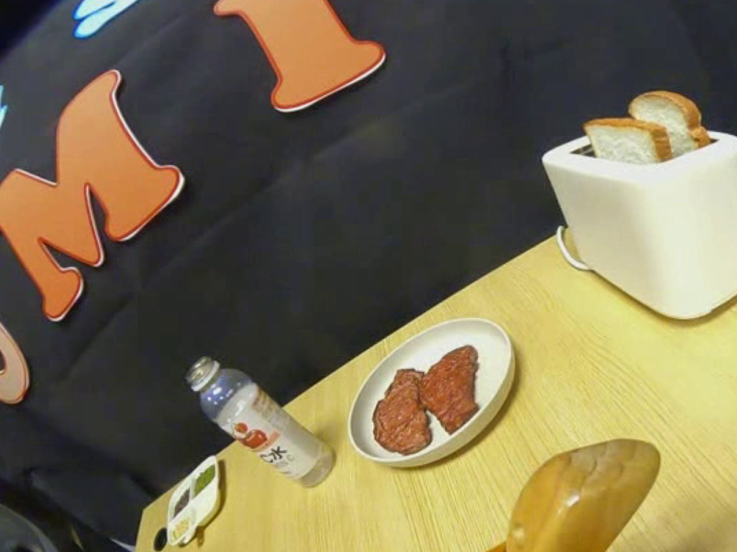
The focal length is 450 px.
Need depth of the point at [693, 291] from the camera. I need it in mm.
271 mm

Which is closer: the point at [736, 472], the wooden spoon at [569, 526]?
the wooden spoon at [569, 526]

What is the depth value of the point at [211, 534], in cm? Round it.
51 cm

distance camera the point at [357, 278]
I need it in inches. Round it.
26 in

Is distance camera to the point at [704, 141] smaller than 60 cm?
yep

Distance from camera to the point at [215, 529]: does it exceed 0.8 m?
nope

